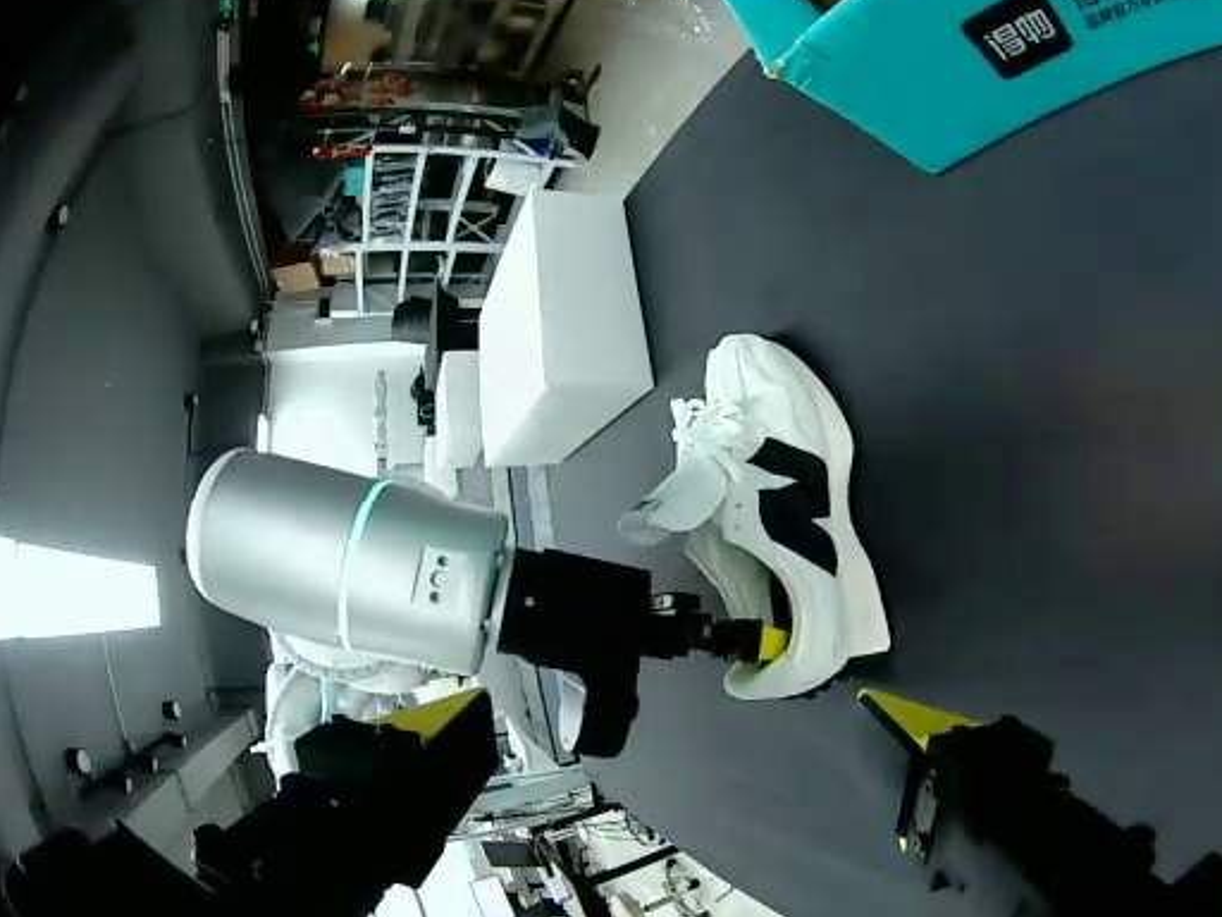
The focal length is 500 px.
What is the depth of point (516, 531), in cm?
132.1
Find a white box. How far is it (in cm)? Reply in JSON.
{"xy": [562, 328], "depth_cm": 53.9}
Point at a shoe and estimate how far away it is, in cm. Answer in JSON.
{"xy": [753, 490], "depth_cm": 34.0}
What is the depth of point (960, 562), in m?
0.291
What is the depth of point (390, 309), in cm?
417.3
